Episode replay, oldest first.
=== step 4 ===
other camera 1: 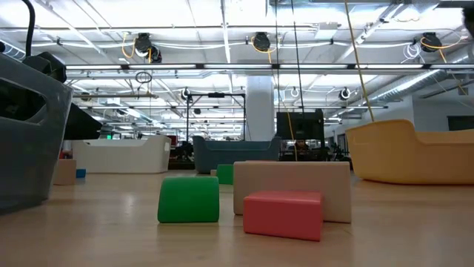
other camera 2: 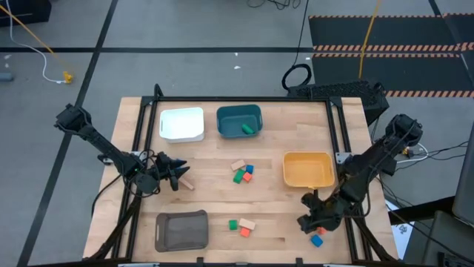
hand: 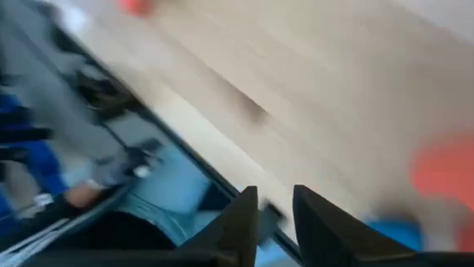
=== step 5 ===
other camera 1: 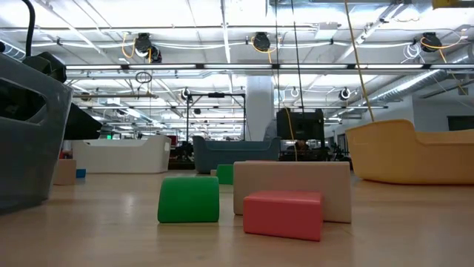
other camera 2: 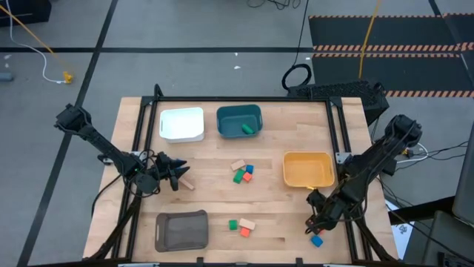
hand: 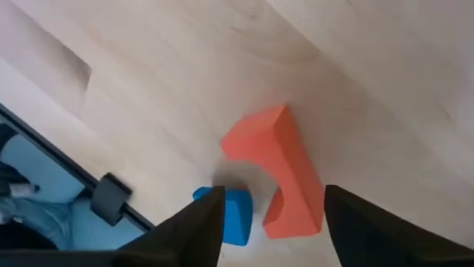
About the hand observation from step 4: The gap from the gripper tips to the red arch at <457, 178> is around 11 cm.
